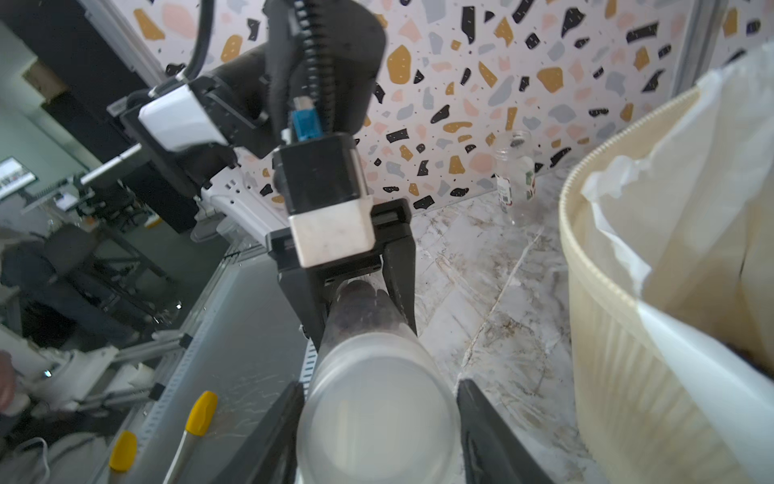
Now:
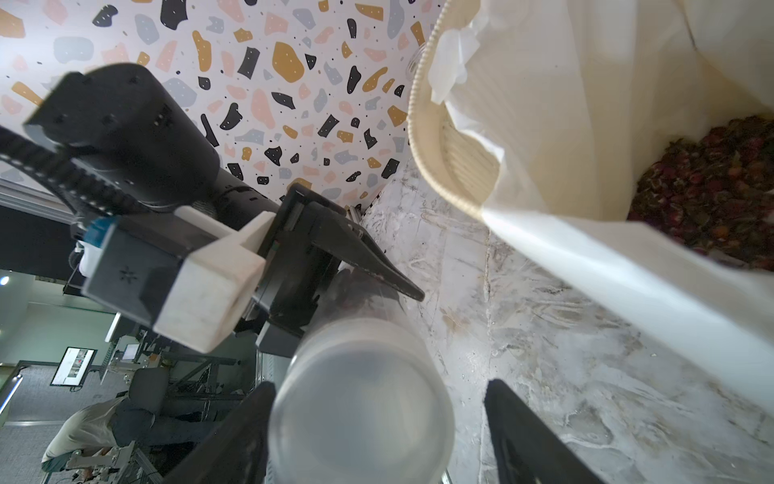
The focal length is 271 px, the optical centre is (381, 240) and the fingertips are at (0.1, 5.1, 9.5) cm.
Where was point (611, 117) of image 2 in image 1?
[663, 286]
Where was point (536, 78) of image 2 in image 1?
[642, 225]
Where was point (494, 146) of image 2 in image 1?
[639, 260]
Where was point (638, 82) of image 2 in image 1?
[692, 273]
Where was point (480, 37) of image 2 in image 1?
[640, 174]
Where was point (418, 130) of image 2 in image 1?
[567, 207]
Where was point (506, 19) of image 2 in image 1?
[656, 173]
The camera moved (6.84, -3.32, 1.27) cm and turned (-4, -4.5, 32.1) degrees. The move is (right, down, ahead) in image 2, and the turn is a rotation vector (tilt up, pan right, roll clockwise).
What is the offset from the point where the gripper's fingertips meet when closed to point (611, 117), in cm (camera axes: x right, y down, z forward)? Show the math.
Match in image 1: (663, 286)
Lens distortion: small
Without the rotation = (663, 286) rotated by (4, 4.5, -32.1) degrees = (688, 92)
Parallax in x = 688 − 611 = 77 px
Pixels from centre = 688 − 381 = 307 px
Depth = (focal length × move right − pixels from centre × move ahead) ÷ parallax = (271 × 6.84 − 307 × 1.27) ÷ 77 = (1853.64 − 389.89) ÷ 77 = 1463.75 ÷ 77 = 19.0 cm
Right of the camera ≈ 16.2 cm
Down from the camera ≈ -8.1 cm
From the fingertips = (right, down, depth) − fingertips = (16.2, -8.1, 19.0) − (0.1, 5.1, 9.5) = (16.1, -13.2, 9.5) cm
Between the fingers? no
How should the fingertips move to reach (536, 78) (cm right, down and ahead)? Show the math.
Match in image 1: (642, 225)
Lens distortion: small
Without the rotation = (642, 225) rotated by (4, 4.5, -32.1) degrees = (633, 47)
Parallax in x = 633 − 536 = 97 px
Pixels from centre = 633 − 381 = 252 px
Depth = (focal length × move right − pixels from centre × move ahead) ÷ parallax = (271 × 6.84 − 252 × 1.27) ÷ 97 = (1853.64 − 320.04) ÷ 97 = 1533.6 ÷ 97 = 15.8 cm
Right of the camera ≈ 9.1 cm
Down from the camera ≈ -8.8 cm
From the fingertips = (right, down, depth) − fingertips = (9.1, -8.8, 15.8) − (0.1, 5.1, 9.5) = (9.0, -13.9, 6.3) cm
Between the fingers? no
